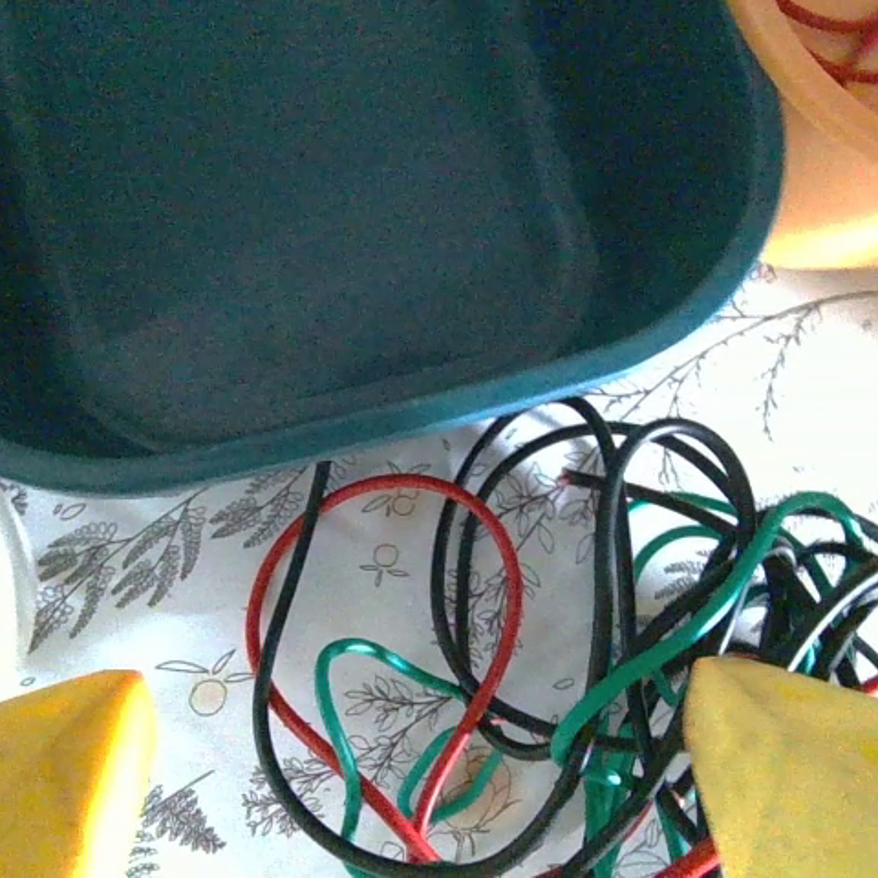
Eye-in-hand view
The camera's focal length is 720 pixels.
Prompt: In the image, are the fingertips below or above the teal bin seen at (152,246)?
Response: In the image, the fingertips are below the teal bin seen at (152,246).

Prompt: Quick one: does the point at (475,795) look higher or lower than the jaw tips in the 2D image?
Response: The point at (475,795) is lower in the 2D image.

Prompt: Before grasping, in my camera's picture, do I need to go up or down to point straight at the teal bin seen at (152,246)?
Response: For pointing at the teal bin, the required shift in the wrist image is up.

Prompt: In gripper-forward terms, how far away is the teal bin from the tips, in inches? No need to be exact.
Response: The gripper's remaining advance to be level with the teal bin is 4 inches.

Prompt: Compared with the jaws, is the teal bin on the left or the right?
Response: To line up with the teal bin, the gripper must shift left.

